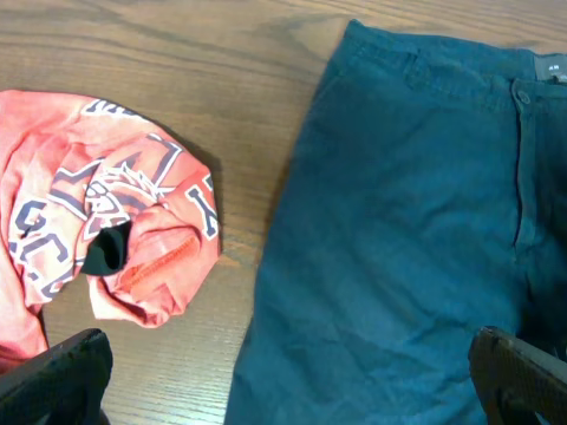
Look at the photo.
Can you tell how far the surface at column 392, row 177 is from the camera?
14.5 inches
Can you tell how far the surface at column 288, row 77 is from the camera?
15.6 inches
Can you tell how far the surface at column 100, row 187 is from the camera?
12.2 inches
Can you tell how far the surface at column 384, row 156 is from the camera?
14.7 inches
